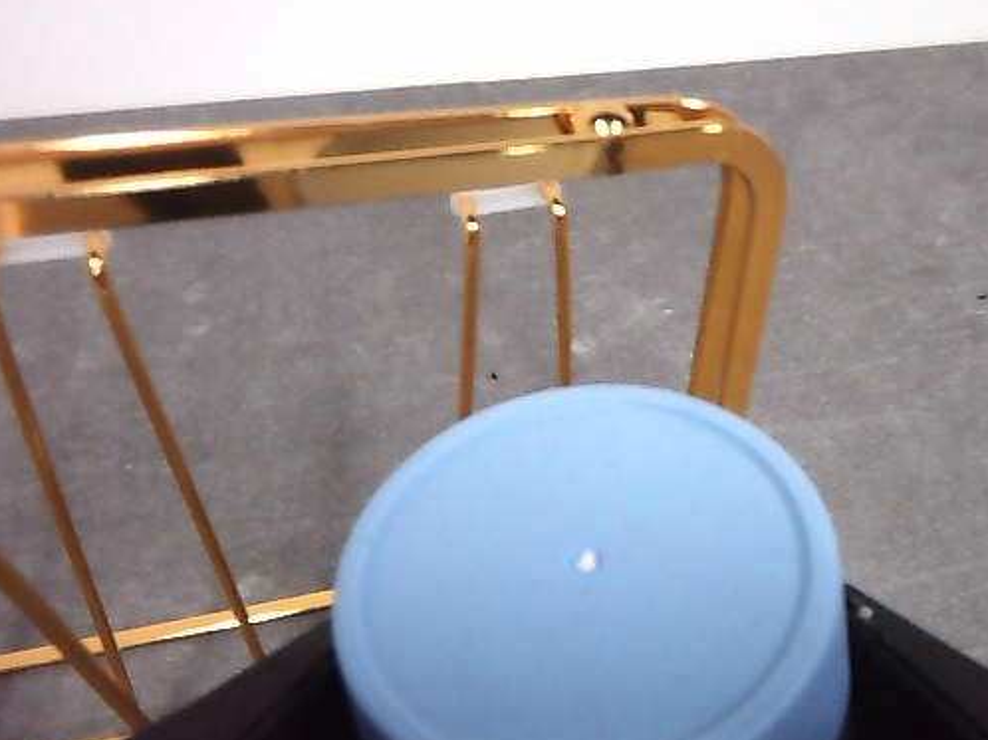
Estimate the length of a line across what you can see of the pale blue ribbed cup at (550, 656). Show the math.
Real size ~ 5.1 cm
Edge pixels: (341, 666), (844, 642)
Size in pixels = sqrt((844 - 341)**2 + (666 - 642)**2) = 504 px
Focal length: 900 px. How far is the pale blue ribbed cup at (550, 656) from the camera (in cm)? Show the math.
Distance = focal length * real size / size in pixels = 900 * 5.1 / 504 = 9.1 cm
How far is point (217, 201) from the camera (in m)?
0.10
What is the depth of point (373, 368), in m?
0.37
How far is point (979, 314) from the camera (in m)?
0.40
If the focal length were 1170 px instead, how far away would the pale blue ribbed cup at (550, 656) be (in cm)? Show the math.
Distance = focal length * real size / size in pixels = 1170 * 5.1 / 504 = 11.8 cm
